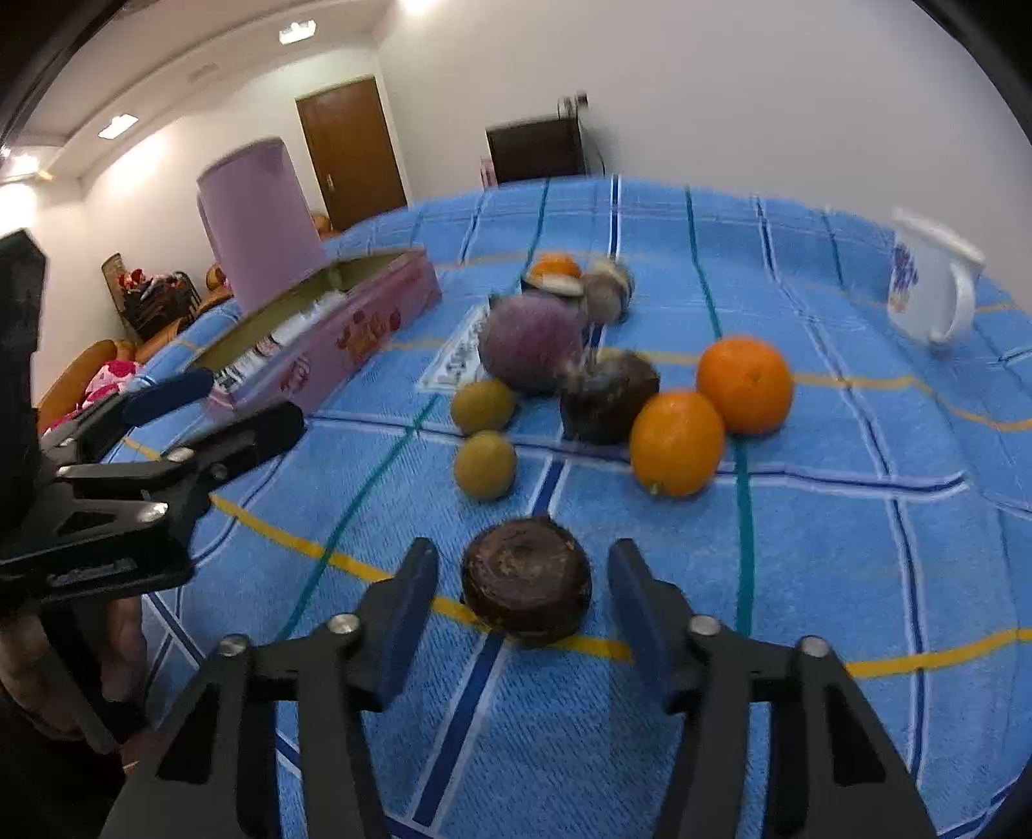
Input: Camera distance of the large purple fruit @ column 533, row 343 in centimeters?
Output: 17.0 centimetres
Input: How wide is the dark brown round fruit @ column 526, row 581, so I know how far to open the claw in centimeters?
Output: 3.8 centimetres
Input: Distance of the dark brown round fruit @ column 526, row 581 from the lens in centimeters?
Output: 10.4 centimetres
